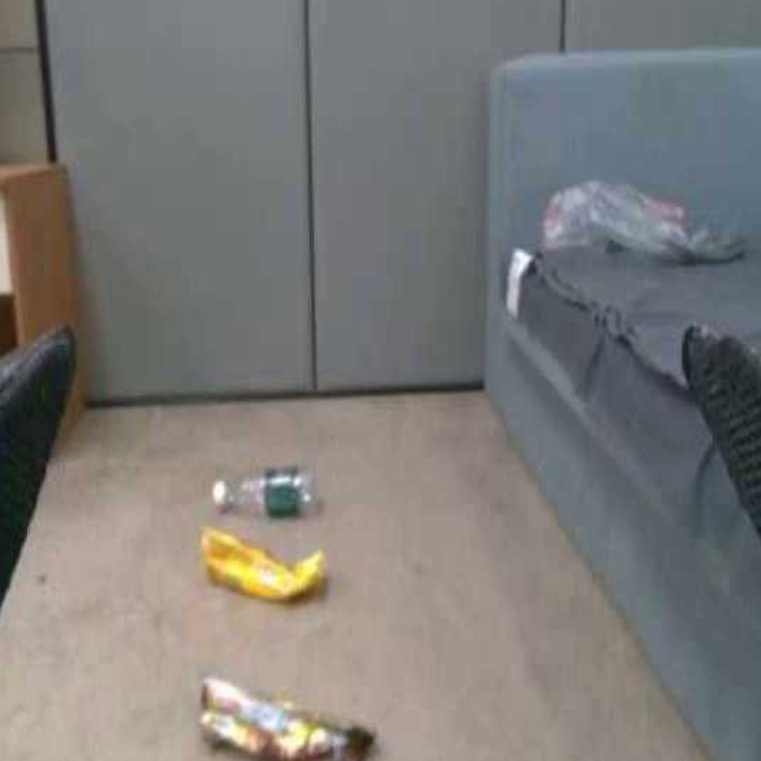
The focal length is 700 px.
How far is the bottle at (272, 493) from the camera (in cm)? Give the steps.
Physical size ≈ 16.9 cm
Edge pixels: (215, 501), (312, 489)
Apparent size = √((312 − 215)² + (501 − 489)²) = 98 px
Distance = focal length × physical size ÷ apparent size = 700 × 16.9 ÷ 98 = 120.7 cm
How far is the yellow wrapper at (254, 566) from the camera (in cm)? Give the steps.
Physical size ≈ 18.2 cm
Edge pixels: (201, 555), (323, 581)
Apparent size = √((323 − 201)² + (581 − 555)²) = 125 px
Distance = focal length × physical size ÷ apparent size = 700 × 18.2 ÷ 125 = 101.9 cm
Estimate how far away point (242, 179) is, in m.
1.537
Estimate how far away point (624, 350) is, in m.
0.814
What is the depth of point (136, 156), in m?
1.521
